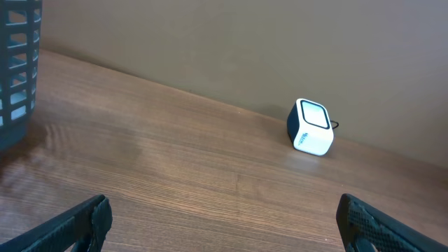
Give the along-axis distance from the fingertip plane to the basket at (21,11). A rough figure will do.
About 19 centimeters.
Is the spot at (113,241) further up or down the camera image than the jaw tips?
Down.
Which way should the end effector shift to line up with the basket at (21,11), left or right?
Left.
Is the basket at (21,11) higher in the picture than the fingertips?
Yes.
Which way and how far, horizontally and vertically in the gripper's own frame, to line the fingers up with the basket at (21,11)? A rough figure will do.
Left 21 centimeters, then up 8 centimeters.
